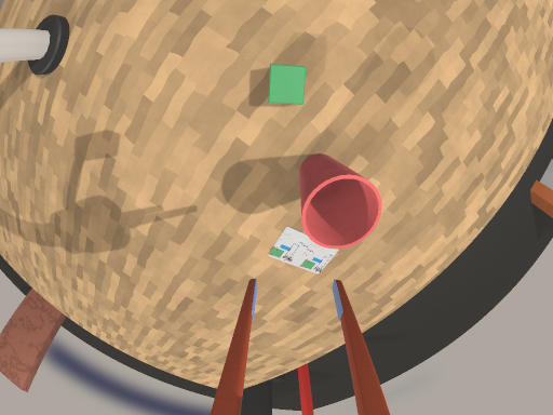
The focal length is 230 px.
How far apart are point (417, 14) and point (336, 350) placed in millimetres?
2762

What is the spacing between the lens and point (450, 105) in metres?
0.21

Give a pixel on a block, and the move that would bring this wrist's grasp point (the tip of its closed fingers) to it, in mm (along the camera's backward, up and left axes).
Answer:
[286, 84], offset (-62, 154, 1)

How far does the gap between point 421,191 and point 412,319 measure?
2475 millimetres

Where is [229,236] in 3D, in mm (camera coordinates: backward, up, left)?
(-290, -38, 62)

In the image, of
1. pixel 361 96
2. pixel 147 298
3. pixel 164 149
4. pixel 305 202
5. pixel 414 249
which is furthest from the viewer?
pixel 147 298

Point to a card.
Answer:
[301, 251]

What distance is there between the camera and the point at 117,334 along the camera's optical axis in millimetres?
443

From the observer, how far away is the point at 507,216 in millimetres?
1381

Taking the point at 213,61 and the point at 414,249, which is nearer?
the point at 213,61

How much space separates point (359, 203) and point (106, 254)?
393 mm

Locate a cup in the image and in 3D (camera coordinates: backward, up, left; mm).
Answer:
(336, 202), at (-229, 5, -62)

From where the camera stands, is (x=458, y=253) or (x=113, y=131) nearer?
(x=113, y=131)

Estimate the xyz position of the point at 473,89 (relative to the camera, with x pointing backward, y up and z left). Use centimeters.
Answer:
(-19.5, 16.3, -27.2)

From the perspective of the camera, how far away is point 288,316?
37.7cm

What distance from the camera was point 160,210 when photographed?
0.27 metres

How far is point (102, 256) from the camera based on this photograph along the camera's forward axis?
30.7 centimetres

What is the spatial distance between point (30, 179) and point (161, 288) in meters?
0.33

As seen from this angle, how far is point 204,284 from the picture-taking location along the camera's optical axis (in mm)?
333

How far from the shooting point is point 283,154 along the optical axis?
0.791 ft
